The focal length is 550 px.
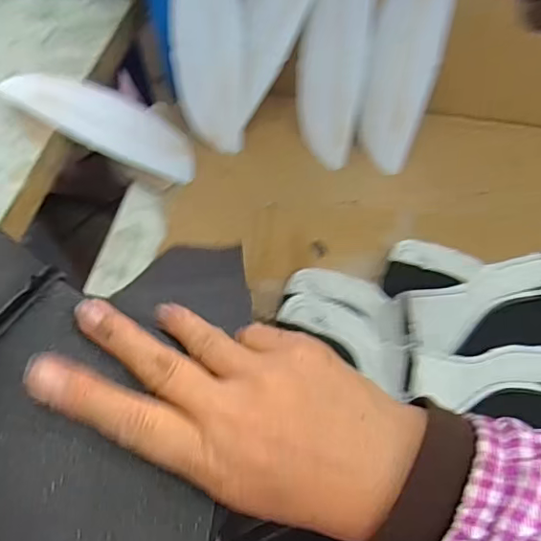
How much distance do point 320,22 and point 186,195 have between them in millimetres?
225

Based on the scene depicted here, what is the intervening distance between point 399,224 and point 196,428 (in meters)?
0.39

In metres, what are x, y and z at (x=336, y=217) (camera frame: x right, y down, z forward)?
(0.067, -0.053, 0.569)

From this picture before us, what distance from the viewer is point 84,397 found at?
21.2 centimetres

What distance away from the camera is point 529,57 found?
0.76 metres

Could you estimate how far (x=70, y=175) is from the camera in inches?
39.03

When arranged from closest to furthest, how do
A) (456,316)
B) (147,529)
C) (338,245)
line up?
(147,529), (456,316), (338,245)

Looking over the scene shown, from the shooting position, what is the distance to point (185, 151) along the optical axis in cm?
61.4

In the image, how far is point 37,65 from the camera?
64.6 centimetres

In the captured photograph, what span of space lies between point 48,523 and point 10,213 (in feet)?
1.37

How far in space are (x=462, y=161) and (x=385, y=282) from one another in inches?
8.38

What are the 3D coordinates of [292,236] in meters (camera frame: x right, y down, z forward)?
(0.022, -0.034, 0.550)

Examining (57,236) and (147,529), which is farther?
(57,236)

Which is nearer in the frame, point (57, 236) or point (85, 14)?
point (85, 14)

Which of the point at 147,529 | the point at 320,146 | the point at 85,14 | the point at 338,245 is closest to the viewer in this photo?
the point at 147,529

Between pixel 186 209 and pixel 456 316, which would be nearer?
pixel 456 316

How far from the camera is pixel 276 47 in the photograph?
1.957ft

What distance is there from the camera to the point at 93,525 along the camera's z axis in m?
0.20

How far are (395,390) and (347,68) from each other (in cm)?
34.4

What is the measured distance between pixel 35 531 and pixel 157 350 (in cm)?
8.3

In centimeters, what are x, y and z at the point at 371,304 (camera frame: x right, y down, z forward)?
(8.6, 3.0, 47.5)

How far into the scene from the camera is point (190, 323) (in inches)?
10.70

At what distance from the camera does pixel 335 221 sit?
56.5 cm
